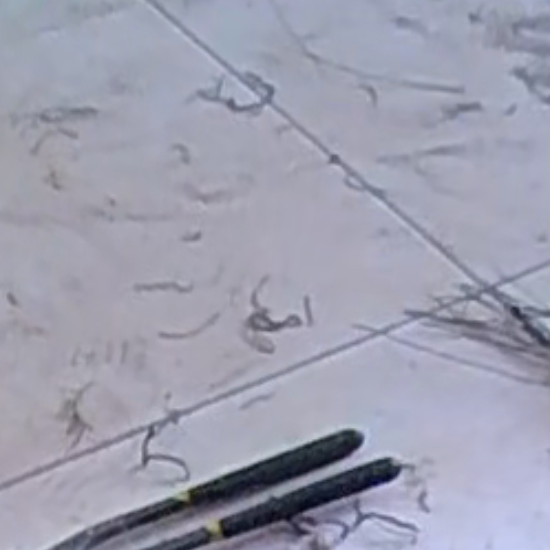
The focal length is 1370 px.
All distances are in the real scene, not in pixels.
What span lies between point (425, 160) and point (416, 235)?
9.5 cm

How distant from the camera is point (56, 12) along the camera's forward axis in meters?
1.093

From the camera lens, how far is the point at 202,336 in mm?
863

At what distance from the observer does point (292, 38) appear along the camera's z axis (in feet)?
3.505

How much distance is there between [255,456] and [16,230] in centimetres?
24.5

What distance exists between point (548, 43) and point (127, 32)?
0.348m

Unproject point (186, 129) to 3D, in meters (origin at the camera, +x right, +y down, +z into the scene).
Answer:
(-0.064, -0.105, 0.997)

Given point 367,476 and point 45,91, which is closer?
point 367,476

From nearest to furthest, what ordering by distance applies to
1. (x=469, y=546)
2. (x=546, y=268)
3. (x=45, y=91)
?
(x=469, y=546) → (x=546, y=268) → (x=45, y=91)

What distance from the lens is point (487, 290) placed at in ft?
2.954

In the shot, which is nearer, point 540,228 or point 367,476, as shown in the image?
point 367,476

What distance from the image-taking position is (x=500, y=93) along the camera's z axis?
1.094 metres

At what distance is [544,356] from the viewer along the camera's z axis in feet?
2.798

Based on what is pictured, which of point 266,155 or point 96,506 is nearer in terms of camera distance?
point 96,506

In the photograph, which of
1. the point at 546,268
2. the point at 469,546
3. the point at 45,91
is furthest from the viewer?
the point at 45,91

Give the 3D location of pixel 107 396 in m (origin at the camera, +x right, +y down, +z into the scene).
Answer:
(-0.100, 0.072, 0.812)

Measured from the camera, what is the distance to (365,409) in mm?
810

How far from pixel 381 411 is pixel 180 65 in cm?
37.1

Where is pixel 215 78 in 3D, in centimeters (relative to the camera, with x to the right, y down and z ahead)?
(-4.5, -14.8, 104.5)

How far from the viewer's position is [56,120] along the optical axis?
0.998m

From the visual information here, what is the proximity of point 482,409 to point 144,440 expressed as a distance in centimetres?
19.7

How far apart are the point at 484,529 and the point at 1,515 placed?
263 millimetres

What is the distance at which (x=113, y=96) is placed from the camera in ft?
3.386
